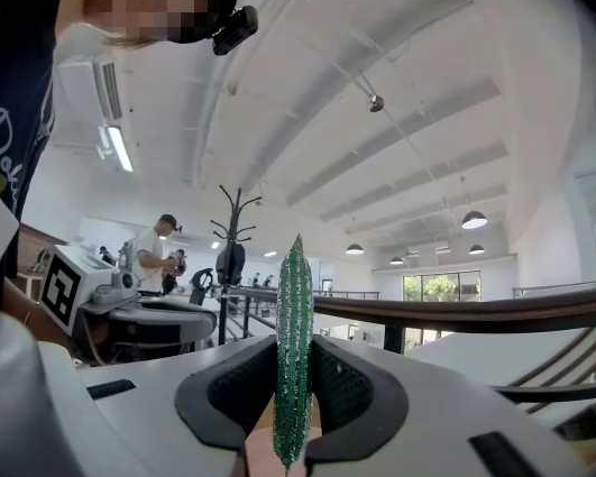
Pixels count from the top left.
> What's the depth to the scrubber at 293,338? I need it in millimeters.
87 mm
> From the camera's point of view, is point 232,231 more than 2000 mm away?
no
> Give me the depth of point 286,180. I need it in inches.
165.0 in
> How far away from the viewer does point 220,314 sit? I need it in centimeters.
95.7 cm
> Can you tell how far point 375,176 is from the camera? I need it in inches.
148.3 in
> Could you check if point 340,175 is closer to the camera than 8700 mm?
yes
